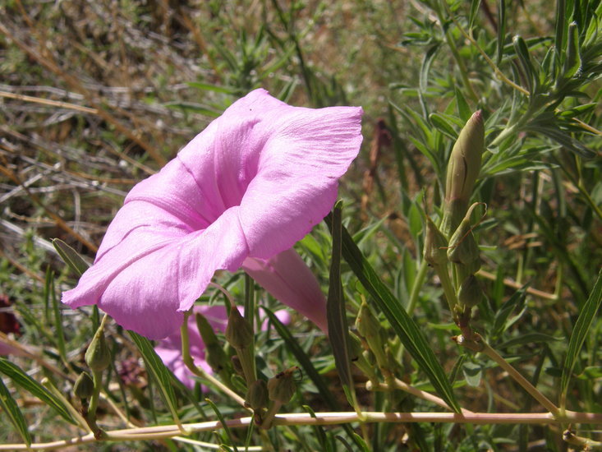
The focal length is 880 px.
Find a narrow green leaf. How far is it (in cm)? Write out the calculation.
Position in the image: (339, 312)
Edges: (334, 205), (352, 406)
Apparent size = √((352 − 334)² + (406 − 205)²) = 202 px
True size ≈ 4.2 cm
Depth = focal length × true size ÷ apparent size = 880 × 4.2 ÷ 202 = 18.3 cm
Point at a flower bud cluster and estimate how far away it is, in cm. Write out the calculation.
Position in the image: (458, 226)
Edges: (463, 331), (475, 113)
Apparent size = √((475 − 463)² + (331 − 113)²) = 218 px
True size ≈ 4.4 cm
Depth = focal length × true size ÷ apparent size = 880 × 4.4 ÷ 218 = 17.8 cm
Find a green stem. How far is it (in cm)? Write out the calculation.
Position in the image: (511, 371)
Edges: (459, 336), (563, 416)
Apparent size = √((563 − 459)² + (416 − 336)²) = 131 px
True size ≈ 2.6 cm
Depth = focal length × true size ÷ apparent size = 880 × 2.6 ÷ 131 = 17.5 cm
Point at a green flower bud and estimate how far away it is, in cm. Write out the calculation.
Position in the image: (462, 171)
Edges: (446, 235), (479, 110)
Apparent size = √((479 − 446)² + (235 − 110)²) = 129 px
True size ≈ 2.6 cm
Depth = focal length × true size ÷ apparent size = 880 × 2.6 ÷ 129 = 17.7 cm
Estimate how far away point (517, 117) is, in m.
0.205
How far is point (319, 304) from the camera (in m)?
0.201
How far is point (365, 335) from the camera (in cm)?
19.5
